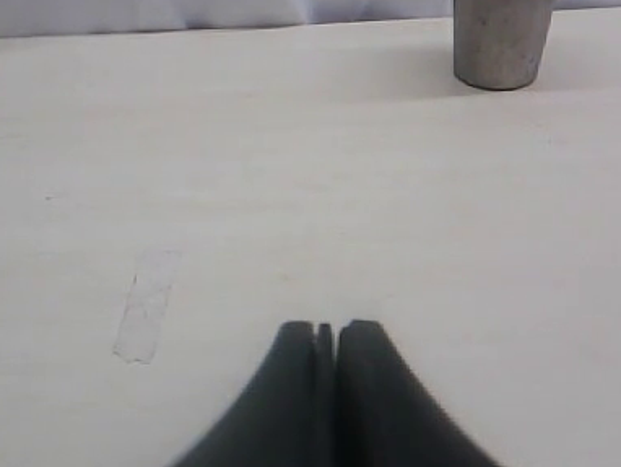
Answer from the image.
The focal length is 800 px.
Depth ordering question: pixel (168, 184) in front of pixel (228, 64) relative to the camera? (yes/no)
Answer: Yes.
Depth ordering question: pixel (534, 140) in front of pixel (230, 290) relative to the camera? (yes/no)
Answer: No.
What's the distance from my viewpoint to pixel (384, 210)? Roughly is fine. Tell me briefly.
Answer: That's 44 centimetres.
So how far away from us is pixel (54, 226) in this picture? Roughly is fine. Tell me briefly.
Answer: Pixel (54, 226) sits about 44 centimetres away.
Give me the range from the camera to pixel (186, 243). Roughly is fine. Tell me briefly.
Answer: It's about 42 centimetres away.
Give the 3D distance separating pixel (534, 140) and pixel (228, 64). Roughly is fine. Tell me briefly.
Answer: approx 24 centimetres
